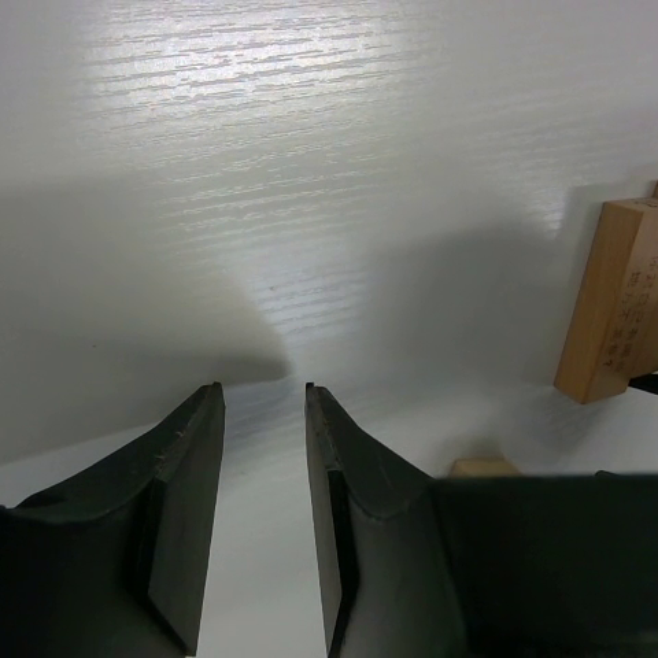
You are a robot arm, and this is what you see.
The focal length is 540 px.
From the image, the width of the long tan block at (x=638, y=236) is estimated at 3 centimetres.
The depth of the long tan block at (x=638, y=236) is 17 centimetres.
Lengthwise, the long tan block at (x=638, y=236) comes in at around 8 centimetres.
